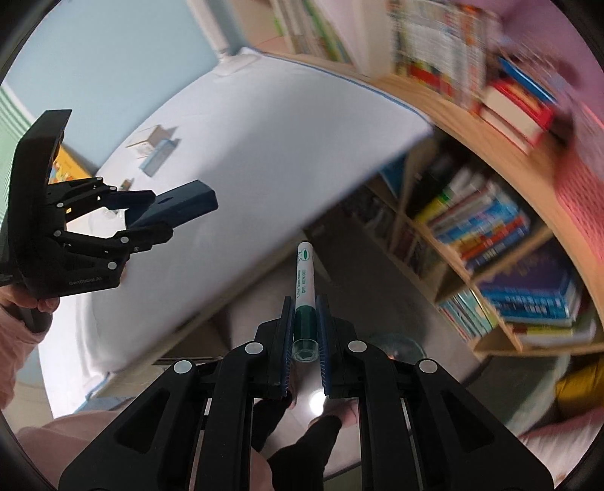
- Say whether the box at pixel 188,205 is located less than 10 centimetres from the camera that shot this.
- no
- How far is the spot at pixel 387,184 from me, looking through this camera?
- 59.9 centimetres
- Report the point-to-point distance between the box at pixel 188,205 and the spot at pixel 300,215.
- 11.7 centimetres
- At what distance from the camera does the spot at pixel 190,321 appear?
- 24.5 centimetres
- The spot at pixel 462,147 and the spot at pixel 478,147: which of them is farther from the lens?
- the spot at pixel 462,147
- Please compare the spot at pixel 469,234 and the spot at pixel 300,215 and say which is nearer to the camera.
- the spot at pixel 300,215
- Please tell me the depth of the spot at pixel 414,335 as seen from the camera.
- 79.2 centimetres
